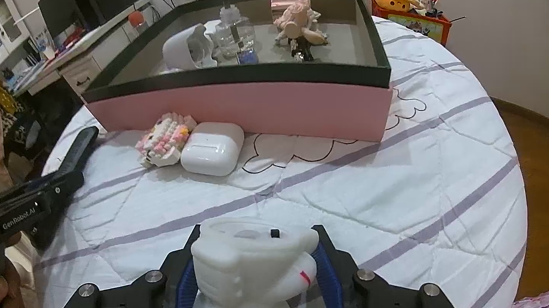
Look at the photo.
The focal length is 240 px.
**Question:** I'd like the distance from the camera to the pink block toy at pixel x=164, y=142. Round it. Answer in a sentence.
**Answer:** From where the picture was taken, the pink block toy at pixel x=164, y=142 is about 6 in away.

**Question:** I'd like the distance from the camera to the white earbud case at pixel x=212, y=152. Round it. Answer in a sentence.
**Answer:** From where the picture was taken, the white earbud case at pixel x=212, y=152 is about 6 in away.

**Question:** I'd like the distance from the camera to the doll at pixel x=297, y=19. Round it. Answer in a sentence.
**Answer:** From where the picture was taken, the doll at pixel x=297, y=19 is about 8 in away.

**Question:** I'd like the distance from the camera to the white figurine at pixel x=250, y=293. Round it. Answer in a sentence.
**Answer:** From where the picture was taken, the white figurine at pixel x=250, y=293 is about 3 in away.

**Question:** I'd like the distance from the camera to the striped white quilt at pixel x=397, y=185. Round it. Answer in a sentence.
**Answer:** From where the picture was taken, the striped white quilt at pixel x=397, y=185 is about 5 in away.

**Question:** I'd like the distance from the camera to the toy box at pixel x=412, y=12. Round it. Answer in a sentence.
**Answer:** From where the picture was taken, the toy box at pixel x=412, y=12 is about 24 in away.

